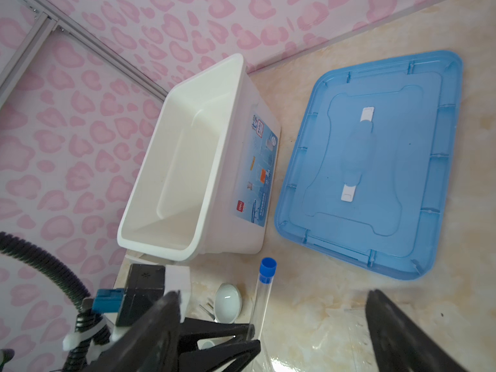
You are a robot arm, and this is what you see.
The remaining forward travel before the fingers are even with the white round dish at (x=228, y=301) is 0.203 m.
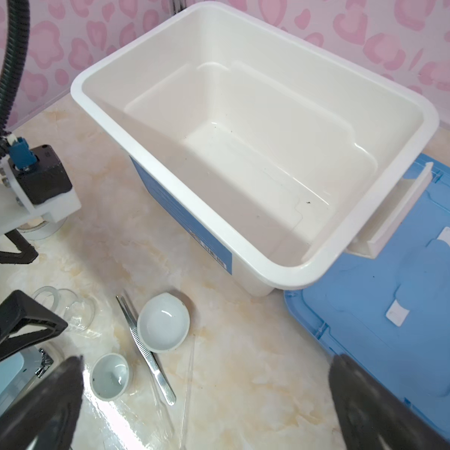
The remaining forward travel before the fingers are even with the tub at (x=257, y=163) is 0.367 m.
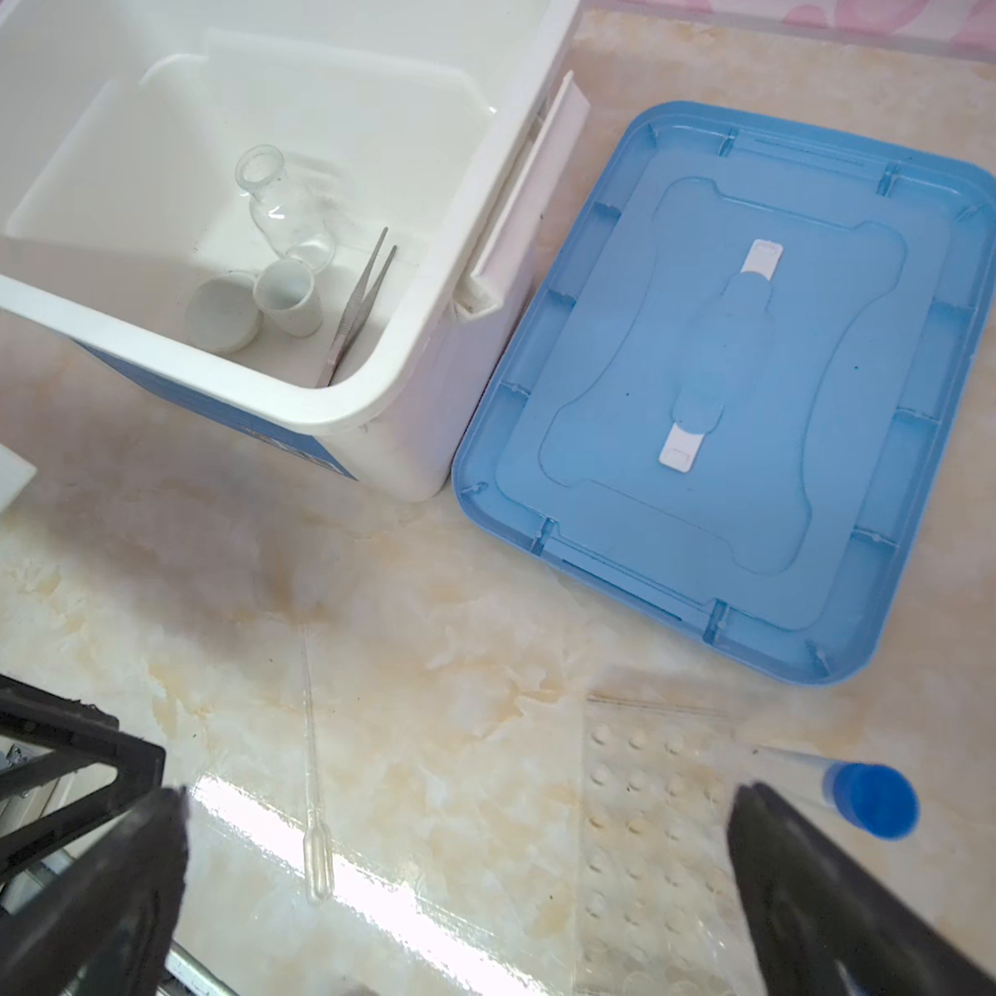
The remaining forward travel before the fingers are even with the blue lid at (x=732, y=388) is 0.275 m.
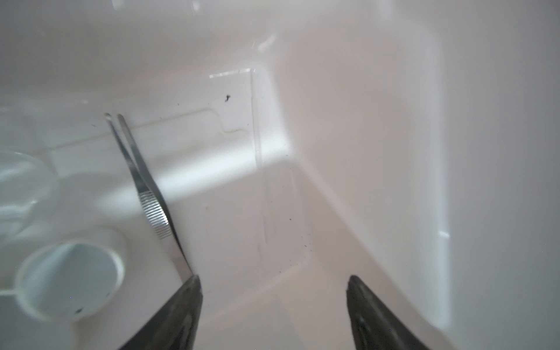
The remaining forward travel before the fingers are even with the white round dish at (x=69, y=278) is 0.013 m.
